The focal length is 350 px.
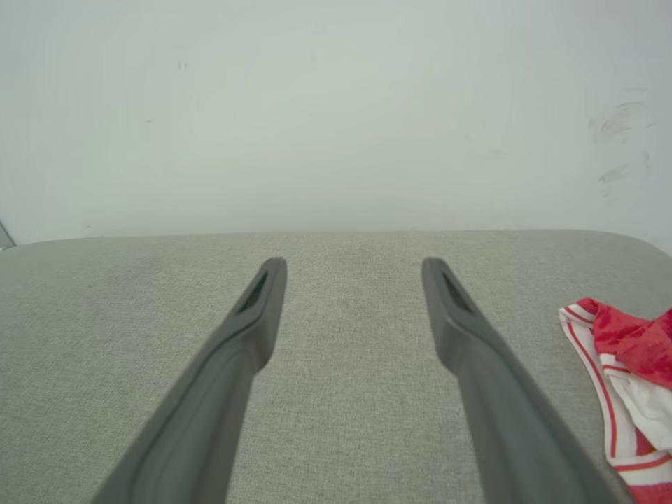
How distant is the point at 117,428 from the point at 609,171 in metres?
0.775

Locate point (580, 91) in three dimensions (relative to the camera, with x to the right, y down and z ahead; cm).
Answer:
(39.6, -26.1, 52.7)

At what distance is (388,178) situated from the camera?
2.173ft

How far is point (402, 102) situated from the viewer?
1.943 ft

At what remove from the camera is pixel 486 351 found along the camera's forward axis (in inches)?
2.87

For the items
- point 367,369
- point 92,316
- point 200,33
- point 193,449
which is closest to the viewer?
point 193,449

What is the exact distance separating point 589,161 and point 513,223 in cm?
16.4

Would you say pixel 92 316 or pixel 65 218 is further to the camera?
pixel 65 218

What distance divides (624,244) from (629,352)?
0.299 meters

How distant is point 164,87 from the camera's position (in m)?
0.656

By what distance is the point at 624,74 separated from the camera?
50.2cm

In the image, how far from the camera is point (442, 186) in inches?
25.59

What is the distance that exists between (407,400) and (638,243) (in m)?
0.437

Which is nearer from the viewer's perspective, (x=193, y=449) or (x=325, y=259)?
(x=193, y=449)

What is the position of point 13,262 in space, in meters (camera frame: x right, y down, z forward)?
(-0.529, 0.017, 0.569)

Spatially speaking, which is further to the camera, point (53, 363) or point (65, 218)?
point (65, 218)

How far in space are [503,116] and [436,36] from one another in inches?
6.83

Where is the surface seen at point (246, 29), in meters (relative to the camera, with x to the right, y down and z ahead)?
(-0.153, -0.380, 0.583)

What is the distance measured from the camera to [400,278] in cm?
39.8

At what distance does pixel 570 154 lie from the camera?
577mm

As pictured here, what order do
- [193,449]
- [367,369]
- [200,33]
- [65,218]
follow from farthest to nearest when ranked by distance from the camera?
[65,218]
[200,33]
[367,369]
[193,449]

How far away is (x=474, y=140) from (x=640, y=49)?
27.1 cm

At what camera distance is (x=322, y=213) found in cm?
72.1
